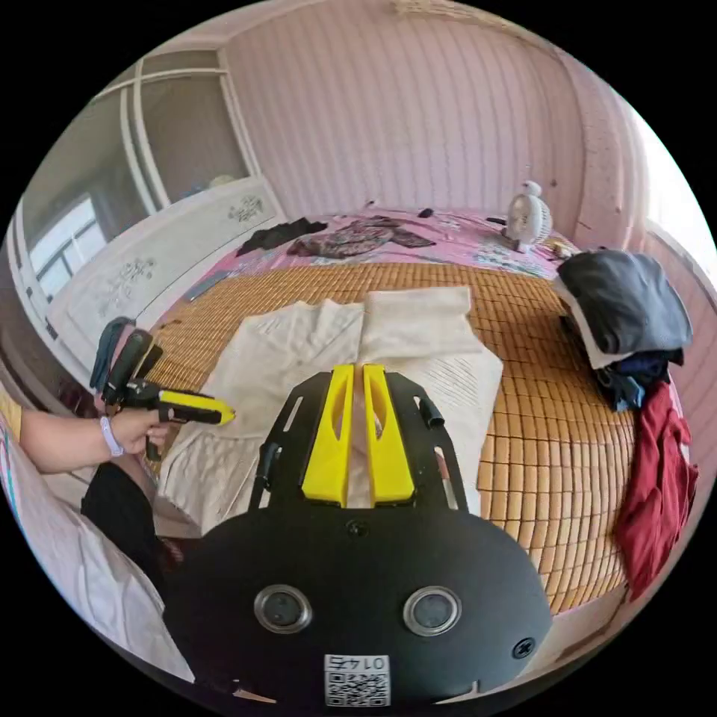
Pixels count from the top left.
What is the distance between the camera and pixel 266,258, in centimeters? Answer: ~101.8 cm
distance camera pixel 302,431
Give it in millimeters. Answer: ~77 mm
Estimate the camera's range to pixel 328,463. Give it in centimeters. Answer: ~6.6 cm
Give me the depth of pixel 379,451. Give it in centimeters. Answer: ~7.0 cm
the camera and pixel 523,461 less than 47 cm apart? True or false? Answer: true
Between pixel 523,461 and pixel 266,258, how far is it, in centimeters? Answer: ~130.8 cm
